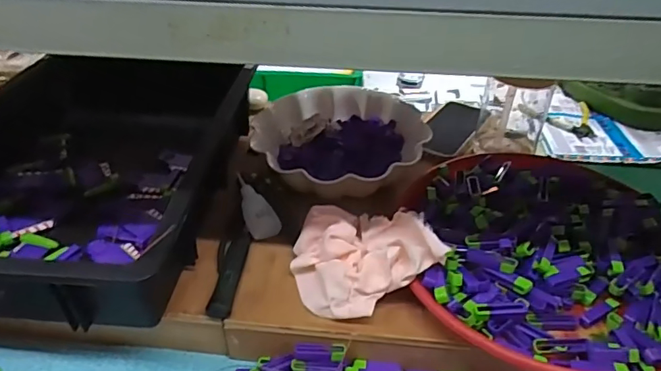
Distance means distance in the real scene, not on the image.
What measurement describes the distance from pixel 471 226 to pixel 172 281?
0.982 feet

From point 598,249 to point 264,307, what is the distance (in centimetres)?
33.4

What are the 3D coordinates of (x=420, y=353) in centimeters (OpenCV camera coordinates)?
(8.3, 15.5, 45.2)

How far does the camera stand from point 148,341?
504 millimetres

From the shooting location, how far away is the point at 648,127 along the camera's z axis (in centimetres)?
88.5

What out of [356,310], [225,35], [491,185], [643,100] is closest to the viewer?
[225,35]

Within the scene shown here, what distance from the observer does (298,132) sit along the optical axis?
2.110ft

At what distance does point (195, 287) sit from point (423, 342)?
22.6 centimetres

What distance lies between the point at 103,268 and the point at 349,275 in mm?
209

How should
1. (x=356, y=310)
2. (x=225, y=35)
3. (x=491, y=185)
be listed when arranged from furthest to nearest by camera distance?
(x=491, y=185)
(x=356, y=310)
(x=225, y=35)

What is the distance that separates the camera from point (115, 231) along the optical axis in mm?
534

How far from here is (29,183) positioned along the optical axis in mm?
597

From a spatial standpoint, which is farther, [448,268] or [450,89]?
[450,89]

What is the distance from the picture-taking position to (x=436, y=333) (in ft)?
1.476

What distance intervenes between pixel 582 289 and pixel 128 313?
41.5 cm

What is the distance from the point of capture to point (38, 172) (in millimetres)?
617

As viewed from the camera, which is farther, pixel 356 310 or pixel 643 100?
pixel 643 100

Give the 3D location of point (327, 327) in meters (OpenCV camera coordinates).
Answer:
(-0.003, 0.130, 0.448)

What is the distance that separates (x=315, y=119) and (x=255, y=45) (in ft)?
1.096

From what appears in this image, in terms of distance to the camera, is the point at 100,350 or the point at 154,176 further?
the point at 154,176

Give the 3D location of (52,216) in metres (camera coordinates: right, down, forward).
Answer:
(-0.315, 0.035, 0.556)

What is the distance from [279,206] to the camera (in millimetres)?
588

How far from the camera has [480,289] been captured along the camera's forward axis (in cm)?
45.1
